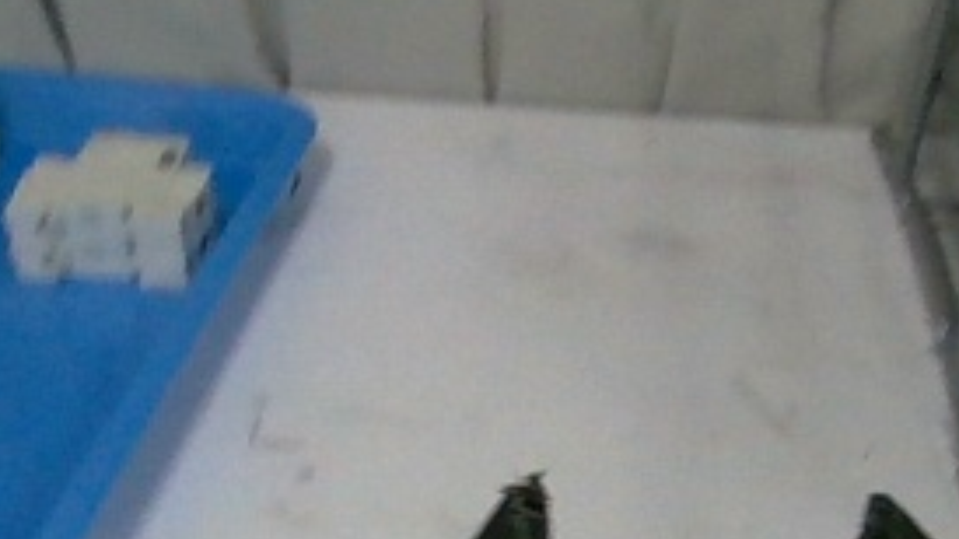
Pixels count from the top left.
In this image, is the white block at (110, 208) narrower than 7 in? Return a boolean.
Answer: true
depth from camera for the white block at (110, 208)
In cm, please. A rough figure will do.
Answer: about 55 cm
